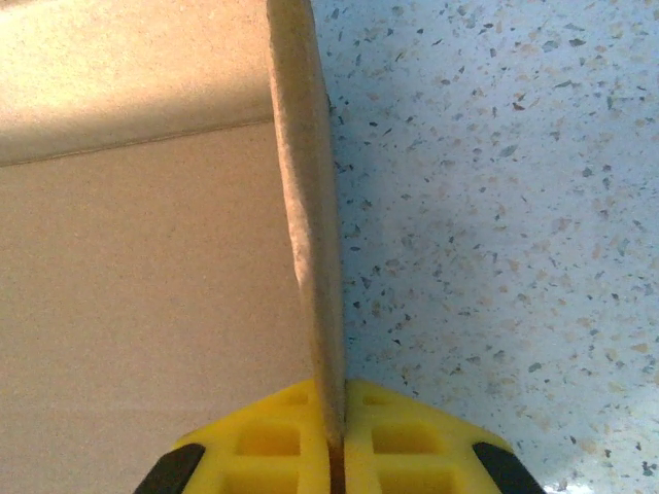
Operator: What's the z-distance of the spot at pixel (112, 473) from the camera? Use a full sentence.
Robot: Measured from the camera, the spot at pixel (112, 473) is 13.0 cm away.
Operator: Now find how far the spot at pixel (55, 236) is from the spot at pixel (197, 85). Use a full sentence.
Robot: The distance separating the spot at pixel (197, 85) and the spot at pixel (55, 236) is roughly 7.2 cm.
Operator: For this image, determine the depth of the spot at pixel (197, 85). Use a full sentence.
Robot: In this image, the depth of the spot at pixel (197, 85) is roughly 12.0 cm.
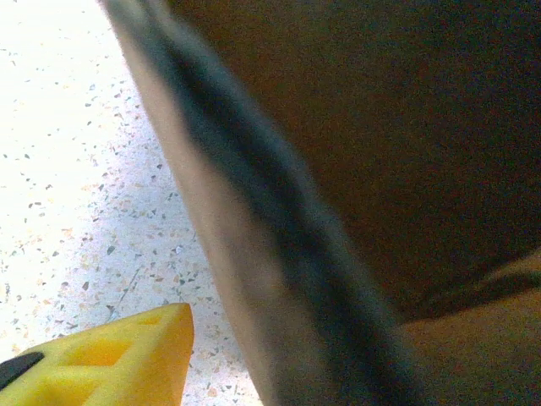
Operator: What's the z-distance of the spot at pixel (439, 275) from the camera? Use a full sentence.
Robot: Measured from the camera, the spot at pixel (439, 275) is 15.6 cm away.
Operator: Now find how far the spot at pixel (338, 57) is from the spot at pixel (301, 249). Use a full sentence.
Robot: The distance separating the spot at pixel (301, 249) and the spot at pixel (338, 57) is roughly 11.3 cm.
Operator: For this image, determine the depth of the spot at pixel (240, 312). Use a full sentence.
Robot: In this image, the depth of the spot at pixel (240, 312) is roughly 15.1 cm.
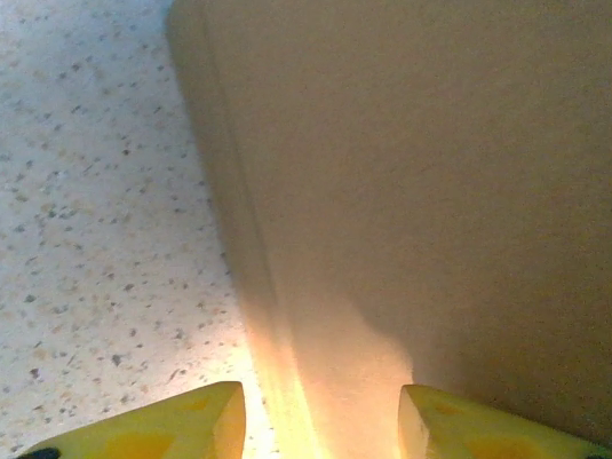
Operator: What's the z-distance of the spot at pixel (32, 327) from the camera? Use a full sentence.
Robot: Measured from the camera, the spot at pixel (32, 327) is 16.0 cm away.
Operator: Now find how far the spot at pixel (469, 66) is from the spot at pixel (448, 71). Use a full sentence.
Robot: The distance separating the spot at pixel (448, 71) and the spot at pixel (469, 66) is roughly 0.4 cm.
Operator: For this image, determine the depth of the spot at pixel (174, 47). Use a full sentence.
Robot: In this image, the depth of the spot at pixel (174, 47) is roughly 20.5 cm.
